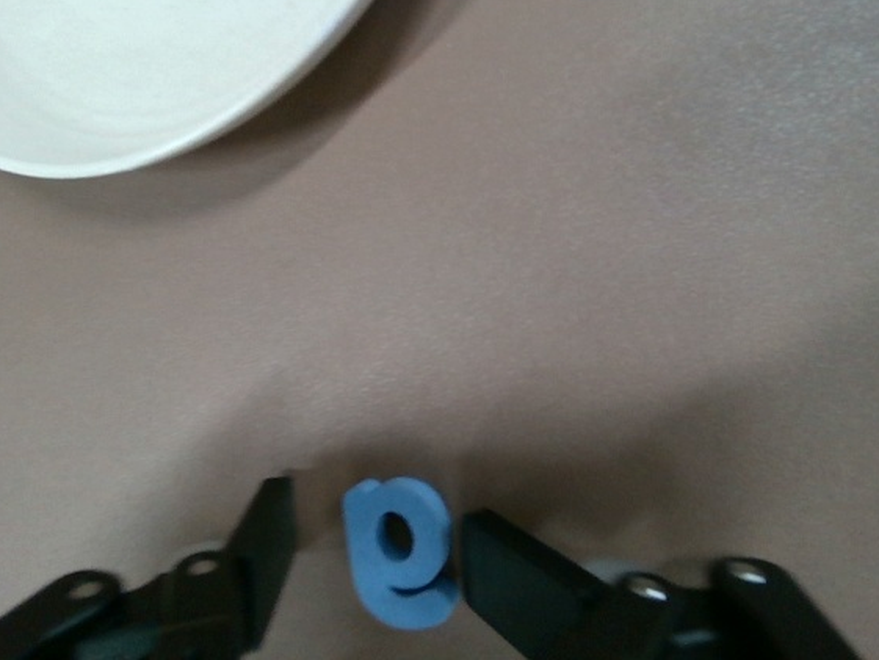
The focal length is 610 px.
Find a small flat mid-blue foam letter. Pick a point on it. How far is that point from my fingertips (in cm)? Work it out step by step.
Where the fingertips would meet: pixel (385, 507), depth ≈ 16.4 cm
Small flat mid-blue foam letter: pixel (401, 551), depth ≈ 14.2 cm
Forward = object depth - fingertip depth = 14.2 - 16.4 = -2.2 cm
Right of the fingertips ≈ 0.5 cm
Down from the fingertips ≈ 0.3 cm
Distance = sqrt(forward^2 + right^2 + down^2) = sqrt((-2.2)^2 + 0.5^2 + 0.3^2) = 2.3 cm
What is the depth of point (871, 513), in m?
0.115
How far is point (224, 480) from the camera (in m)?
0.162
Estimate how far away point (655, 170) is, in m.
0.126
